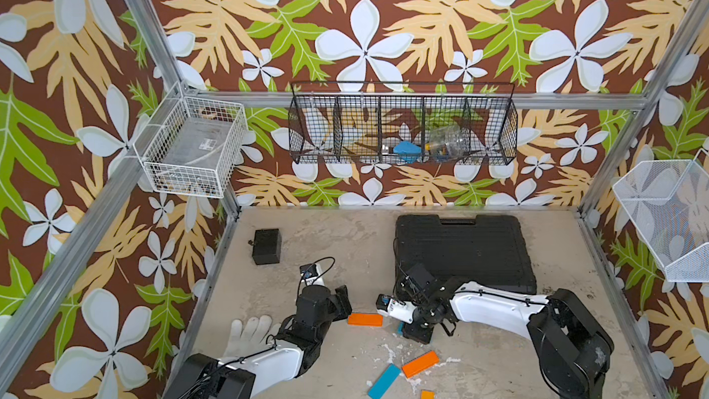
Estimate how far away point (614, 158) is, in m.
1.08
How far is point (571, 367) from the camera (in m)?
0.50
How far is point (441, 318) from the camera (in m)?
0.71
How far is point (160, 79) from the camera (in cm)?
88.5
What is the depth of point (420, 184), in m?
1.19
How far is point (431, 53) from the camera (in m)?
0.88
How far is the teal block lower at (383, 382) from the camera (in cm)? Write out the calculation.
Actual span: about 9.2 cm
Endpoints: (371, 398), (395, 366)
Span in pixels = sqrt((395 - 371)^2 + (398 - 366)^2) = 40 px
Focal length: about 370 px
Distance = focal length * actual span / span in pixels = 370 * 9.2 / 40 = 85.1 cm
